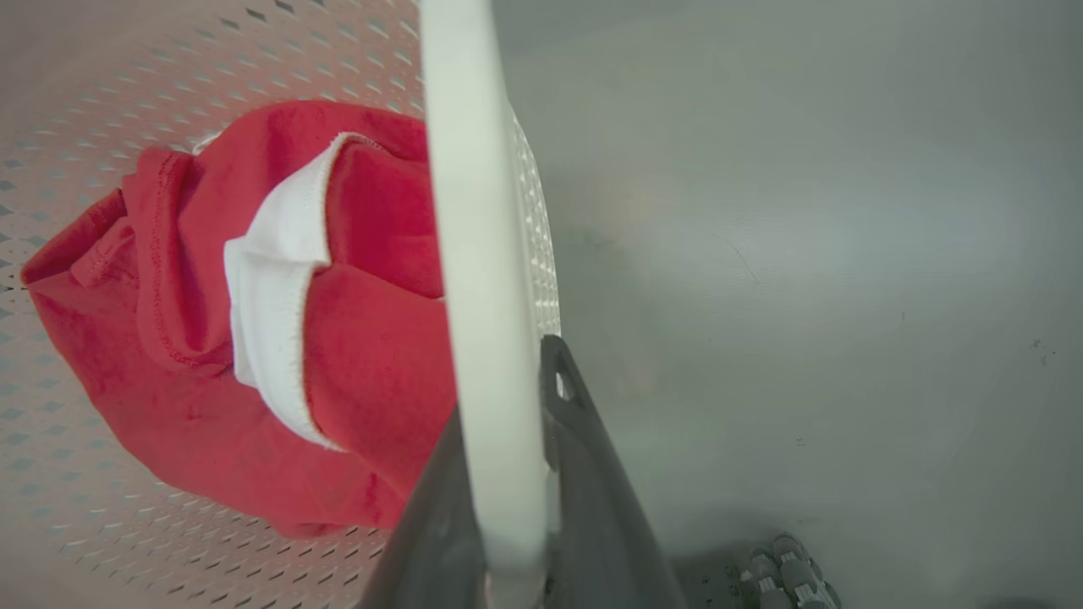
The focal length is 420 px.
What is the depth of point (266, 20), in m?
0.15
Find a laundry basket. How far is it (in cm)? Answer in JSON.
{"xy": [261, 60], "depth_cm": 17.0}
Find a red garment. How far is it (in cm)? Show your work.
Pixel: (125, 276)
Edge pixels: (215, 140), (260, 516)
Apparent size = sqrt((260 - 215)^2 + (516 - 140)^2) = 379 px
Actual size: about 15.9 cm
Distance = focal length * actual size / apparent size = 420 * 15.9 / 379 = 17.6 cm
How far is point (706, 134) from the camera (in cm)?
33.7
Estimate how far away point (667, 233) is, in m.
0.35
